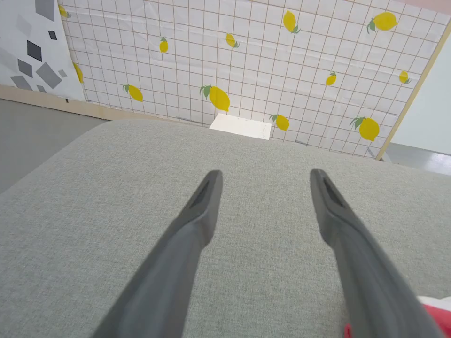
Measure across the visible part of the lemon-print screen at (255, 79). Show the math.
Physical size ≈ 123.4 cm
Opposite edges: (84, 79), (423, 79)
Size in pixels = 423 − 84 = 339 px
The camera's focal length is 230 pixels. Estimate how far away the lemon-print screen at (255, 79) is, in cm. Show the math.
Distance from the camera = focal length × physical size ÷ size in pixels = 230 × 123.4 ÷ 339 = 83.7 cm
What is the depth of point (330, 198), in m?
0.089
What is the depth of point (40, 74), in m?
0.895
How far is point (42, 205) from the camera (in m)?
0.243
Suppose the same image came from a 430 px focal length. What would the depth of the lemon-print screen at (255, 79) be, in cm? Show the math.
Distance from the camera = focal length × physical size ÷ size in pixels = 430 × 123.4 ÷ 339 = 156.5 cm
